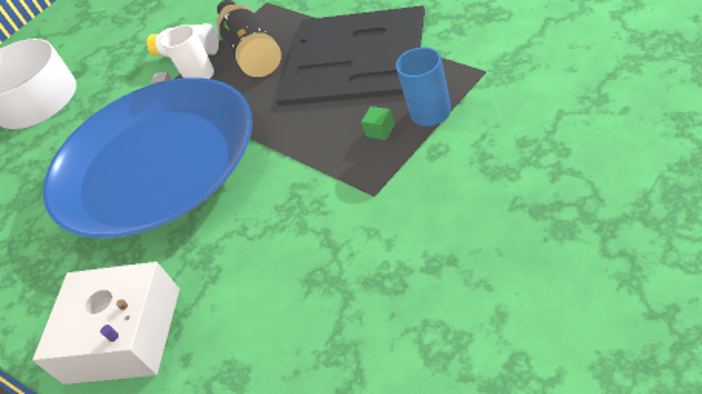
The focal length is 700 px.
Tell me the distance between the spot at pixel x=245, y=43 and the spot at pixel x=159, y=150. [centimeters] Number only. 17
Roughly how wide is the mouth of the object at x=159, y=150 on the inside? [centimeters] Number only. 25
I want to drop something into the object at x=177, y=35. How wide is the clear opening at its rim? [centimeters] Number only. 4
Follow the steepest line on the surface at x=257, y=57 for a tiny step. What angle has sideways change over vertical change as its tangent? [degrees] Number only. 0
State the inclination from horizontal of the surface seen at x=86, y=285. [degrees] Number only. 1
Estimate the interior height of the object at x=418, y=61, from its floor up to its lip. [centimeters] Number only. 7
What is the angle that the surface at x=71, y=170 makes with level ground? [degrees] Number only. 38
